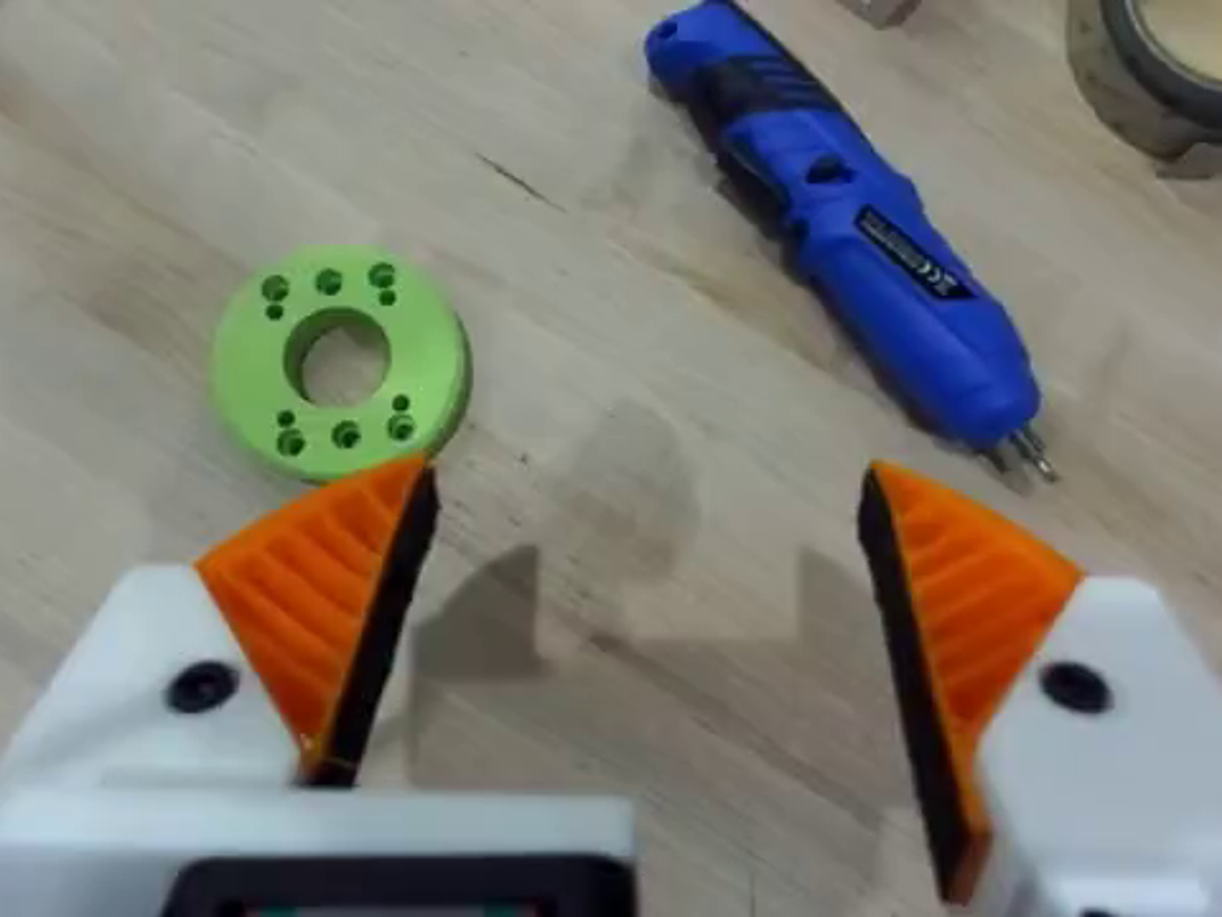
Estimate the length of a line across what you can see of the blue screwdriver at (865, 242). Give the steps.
Actual size ≈ 5.0 cm
Edge pixels: (807, 286), (919, 202)
Size in pixels = √((919 − 807)² + (286 − 202)²) = 140 px
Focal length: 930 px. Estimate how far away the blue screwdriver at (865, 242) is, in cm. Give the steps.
Distance = focal length × actual size ÷ size in pixels = 930 × 5.0 ÷ 140 = 33.2 cm
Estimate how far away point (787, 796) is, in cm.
33.4
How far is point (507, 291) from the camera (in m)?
0.364
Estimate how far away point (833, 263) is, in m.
0.342
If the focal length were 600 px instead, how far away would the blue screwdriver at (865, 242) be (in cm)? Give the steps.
Distance = focal length × actual size ÷ size in pixels = 600 × 5.0 ÷ 140 = 21.4 cm
